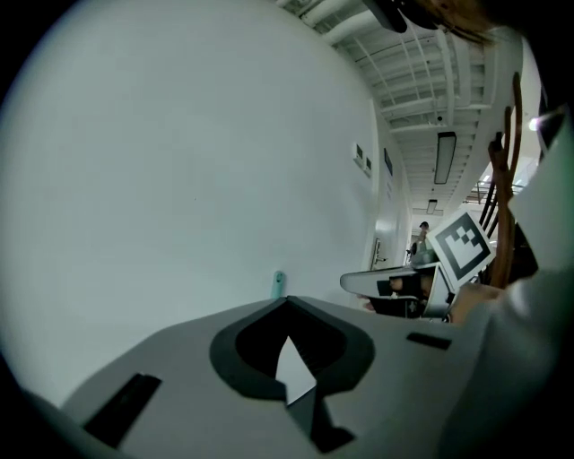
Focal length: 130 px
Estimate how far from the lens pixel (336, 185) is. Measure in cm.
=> Approximately 42.8cm.
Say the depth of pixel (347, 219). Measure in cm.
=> Approximately 49.6cm.
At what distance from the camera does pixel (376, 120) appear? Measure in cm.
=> Approximately 65.6cm.
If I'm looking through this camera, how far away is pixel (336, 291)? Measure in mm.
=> Approximately 510mm.
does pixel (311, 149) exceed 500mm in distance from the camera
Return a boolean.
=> False
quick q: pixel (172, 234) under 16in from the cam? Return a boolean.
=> True
